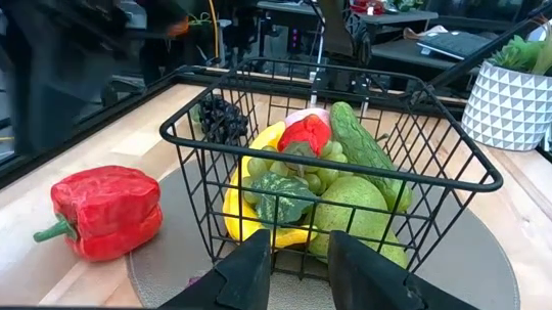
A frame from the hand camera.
> Which side, left or right, should the arm veer to deliberately nudge the red pepper at column 105, row 198?
left
> If this photo were flipped upside down, would the cucumber at column 364, row 152 appear above the curved yellow toy banana at column 291, row 236?
no
> Should the camera swing left or right to bring the red pepper at column 105, row 198 toward the centre of the view?
left
> If an object sitting exactly at the photo's centre swapped places with the cucumber at column 364, row 152, which way would that object move, left or right?
right
